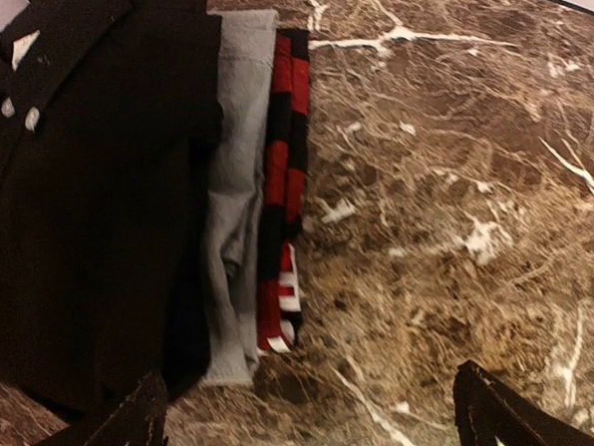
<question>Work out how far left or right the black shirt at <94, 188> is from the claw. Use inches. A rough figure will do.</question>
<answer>4 to the left</answer>
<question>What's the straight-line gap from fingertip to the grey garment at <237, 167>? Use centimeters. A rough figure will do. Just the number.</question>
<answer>12</answer>
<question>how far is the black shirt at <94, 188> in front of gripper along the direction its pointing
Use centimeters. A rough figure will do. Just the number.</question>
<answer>7</answer>
